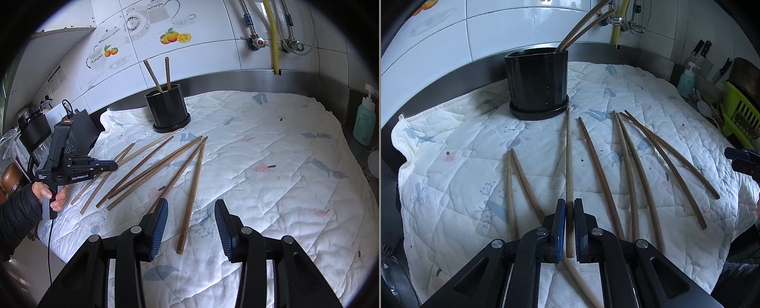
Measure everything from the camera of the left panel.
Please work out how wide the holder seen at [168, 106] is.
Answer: 9.6 cm
